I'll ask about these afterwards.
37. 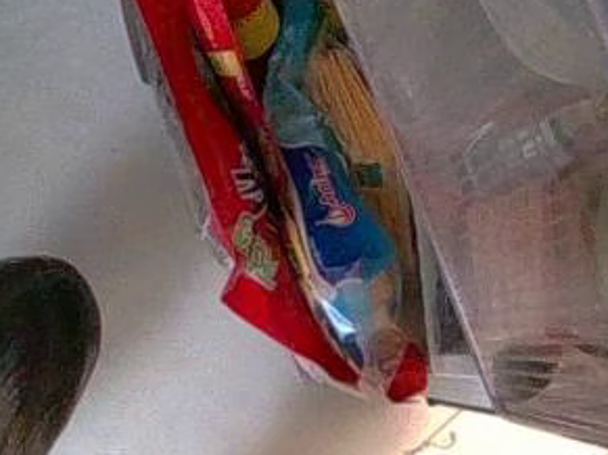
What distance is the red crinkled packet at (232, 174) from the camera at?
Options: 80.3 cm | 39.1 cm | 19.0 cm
39.1 cm
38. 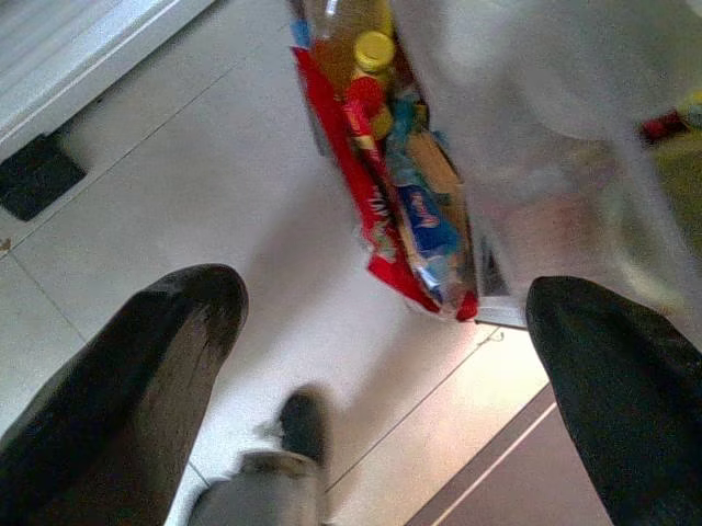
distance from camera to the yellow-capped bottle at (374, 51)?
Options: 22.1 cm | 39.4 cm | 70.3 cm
39.4 cm
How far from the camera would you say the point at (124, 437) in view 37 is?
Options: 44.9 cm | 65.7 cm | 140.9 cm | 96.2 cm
65.7 cm
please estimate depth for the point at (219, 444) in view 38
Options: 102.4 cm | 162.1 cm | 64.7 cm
64.7 cm
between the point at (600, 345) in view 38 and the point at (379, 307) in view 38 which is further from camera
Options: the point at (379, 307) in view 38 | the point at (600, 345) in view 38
the point at (379, 307) in view 38
